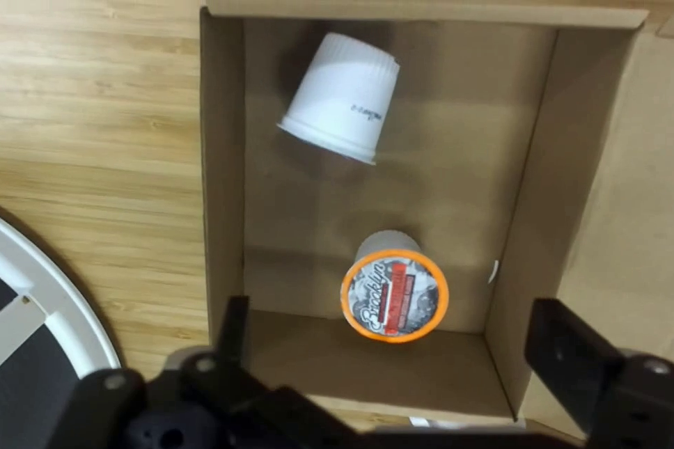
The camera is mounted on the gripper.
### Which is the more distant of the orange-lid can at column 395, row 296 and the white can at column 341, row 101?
the orange-lid can

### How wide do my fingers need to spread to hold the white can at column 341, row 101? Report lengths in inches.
1.5 inches

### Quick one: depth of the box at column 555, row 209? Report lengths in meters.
0.213 meters

